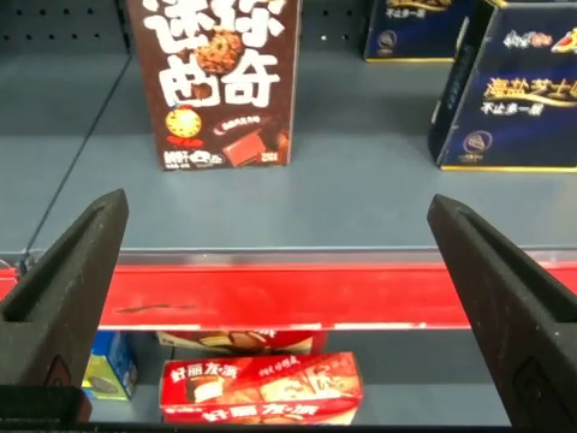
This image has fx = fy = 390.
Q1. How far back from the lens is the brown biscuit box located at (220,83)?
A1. Close to 234 mm.

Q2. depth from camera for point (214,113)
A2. Looks like 247 mm.

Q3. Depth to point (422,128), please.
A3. 323 mm from the camera.

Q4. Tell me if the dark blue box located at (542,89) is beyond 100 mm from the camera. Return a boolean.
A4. True

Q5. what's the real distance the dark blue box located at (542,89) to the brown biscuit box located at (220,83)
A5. 193 mm

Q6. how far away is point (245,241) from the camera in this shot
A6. Approximately 227 mm.

